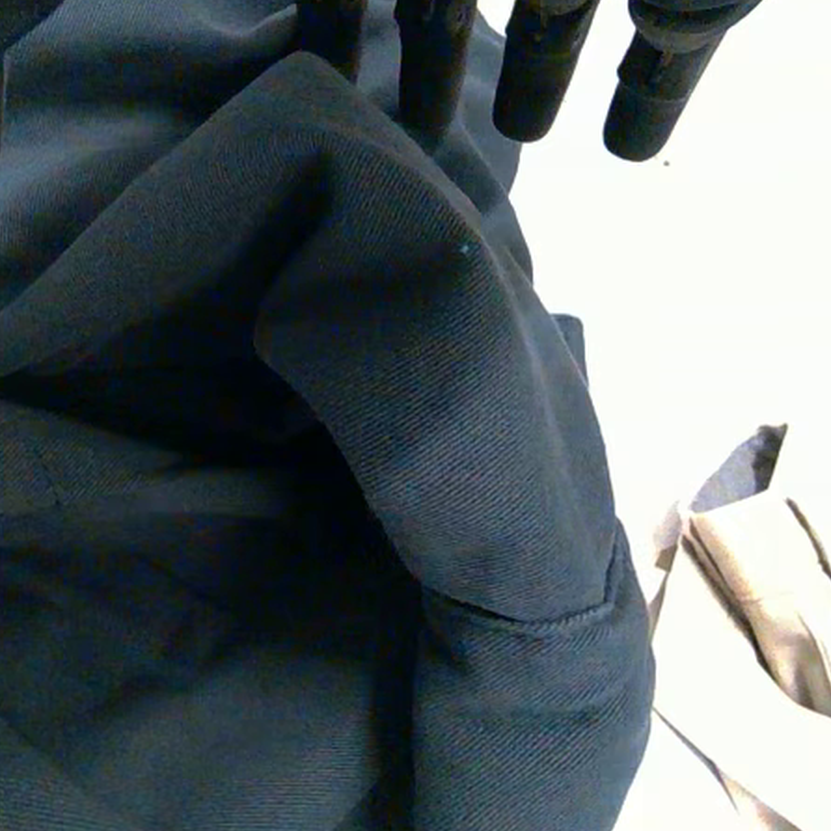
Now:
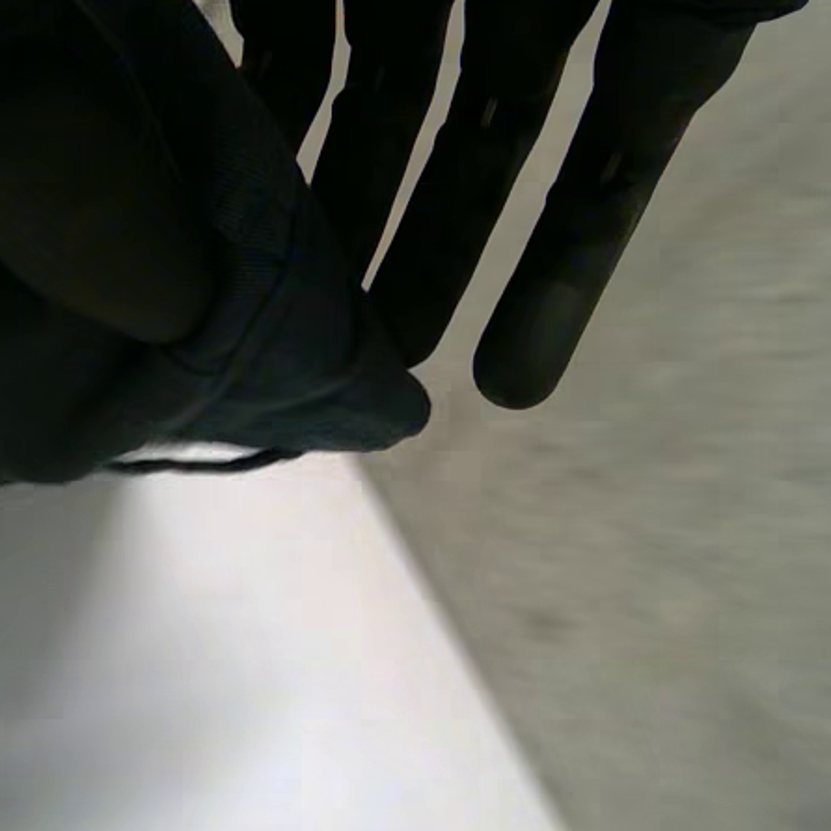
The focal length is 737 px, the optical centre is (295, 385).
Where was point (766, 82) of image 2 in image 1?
out of view
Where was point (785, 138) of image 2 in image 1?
out of view
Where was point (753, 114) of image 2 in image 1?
out of view
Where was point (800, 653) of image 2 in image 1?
out of view
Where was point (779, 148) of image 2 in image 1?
out of view
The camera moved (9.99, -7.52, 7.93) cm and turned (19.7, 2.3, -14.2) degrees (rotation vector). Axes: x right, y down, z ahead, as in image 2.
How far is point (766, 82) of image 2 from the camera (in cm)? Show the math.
Same point in image 1: out of view, so can't triangulate
Depth ≈ 54.4 cm
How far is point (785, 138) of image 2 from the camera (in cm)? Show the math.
Same point in image 1: out of view, so can't triangulate
Depth ≈ 53.2 cm
